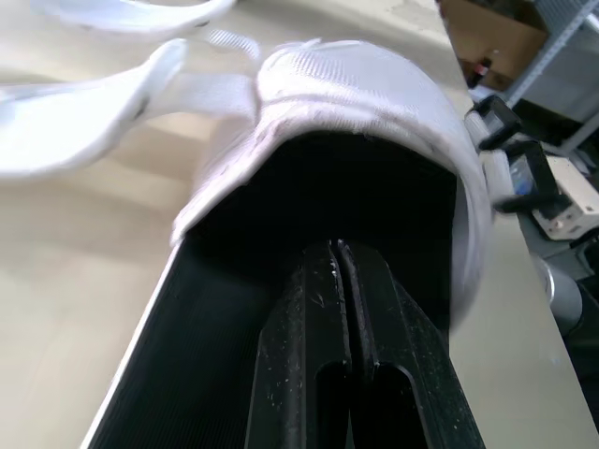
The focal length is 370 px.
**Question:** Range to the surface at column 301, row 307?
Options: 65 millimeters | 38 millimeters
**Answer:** 65 millimeters

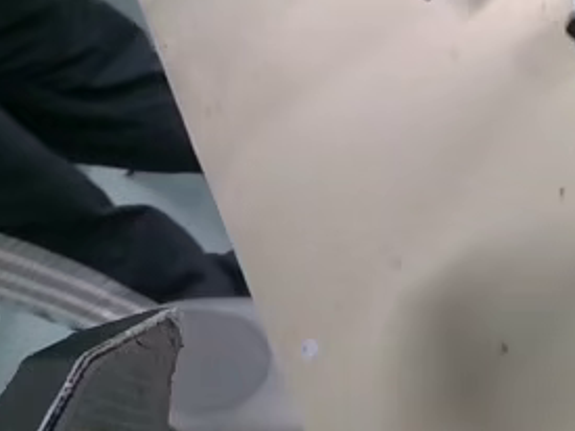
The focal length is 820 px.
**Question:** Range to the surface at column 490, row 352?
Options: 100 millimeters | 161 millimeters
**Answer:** 161 millimeters

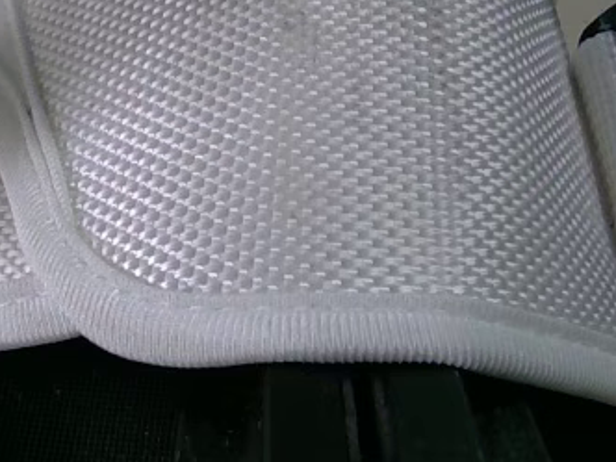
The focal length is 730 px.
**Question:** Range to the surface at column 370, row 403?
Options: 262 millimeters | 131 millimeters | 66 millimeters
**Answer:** 66 millimeters

